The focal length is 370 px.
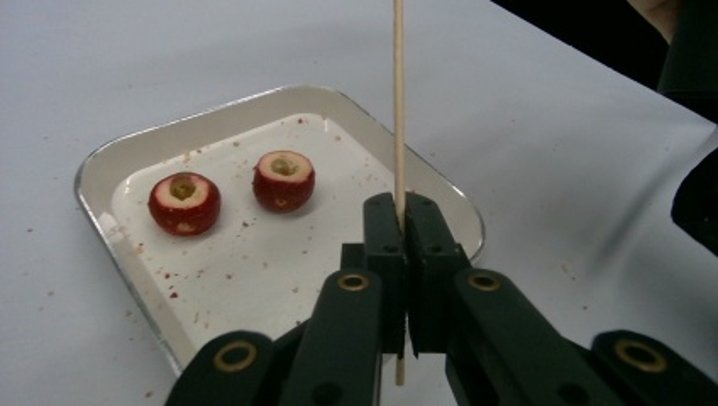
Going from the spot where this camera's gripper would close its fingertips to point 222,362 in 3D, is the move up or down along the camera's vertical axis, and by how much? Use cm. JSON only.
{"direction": "down", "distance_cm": 1.8}

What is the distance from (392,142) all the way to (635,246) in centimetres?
16.2

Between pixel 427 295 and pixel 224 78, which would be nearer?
pixel 427 295

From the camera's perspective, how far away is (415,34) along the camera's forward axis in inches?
14.03

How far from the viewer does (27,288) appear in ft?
0.464

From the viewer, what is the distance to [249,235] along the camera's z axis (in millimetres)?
172

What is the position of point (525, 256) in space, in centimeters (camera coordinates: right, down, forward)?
(9.2, 3.0, 20.0)

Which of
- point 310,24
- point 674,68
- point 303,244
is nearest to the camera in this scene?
point 674,68

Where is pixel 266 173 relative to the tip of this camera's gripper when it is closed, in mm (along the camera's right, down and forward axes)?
(-53, -20, 59)

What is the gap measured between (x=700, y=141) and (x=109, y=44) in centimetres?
48.4

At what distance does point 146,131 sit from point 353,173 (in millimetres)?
108

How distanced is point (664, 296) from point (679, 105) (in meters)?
0.265

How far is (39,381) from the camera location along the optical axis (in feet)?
0.406

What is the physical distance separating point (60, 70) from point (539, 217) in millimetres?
309

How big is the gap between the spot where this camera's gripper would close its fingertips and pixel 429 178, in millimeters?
98

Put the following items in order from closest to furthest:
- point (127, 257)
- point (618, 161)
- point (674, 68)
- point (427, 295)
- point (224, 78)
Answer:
point (427, 295) < point (674, 68) < point (127, 257) < point (224, 78) < point (618, 161)

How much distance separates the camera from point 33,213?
0.161 m

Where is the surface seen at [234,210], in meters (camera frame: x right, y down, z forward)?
(-0.060, 0.004, 0.179)

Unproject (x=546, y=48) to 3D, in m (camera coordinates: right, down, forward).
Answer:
(0.207, -0.169, 0.399)

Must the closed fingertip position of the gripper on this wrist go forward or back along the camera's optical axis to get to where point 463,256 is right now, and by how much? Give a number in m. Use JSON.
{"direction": "back", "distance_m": 0.037}

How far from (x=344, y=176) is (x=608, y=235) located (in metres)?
0.166

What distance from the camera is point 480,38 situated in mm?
380

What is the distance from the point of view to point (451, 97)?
29.3cm

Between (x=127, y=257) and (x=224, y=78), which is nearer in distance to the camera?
(x=127, y=257)

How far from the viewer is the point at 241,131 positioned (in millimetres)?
215

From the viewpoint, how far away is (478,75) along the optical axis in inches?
12.83

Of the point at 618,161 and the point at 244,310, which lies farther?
the point at 618,161
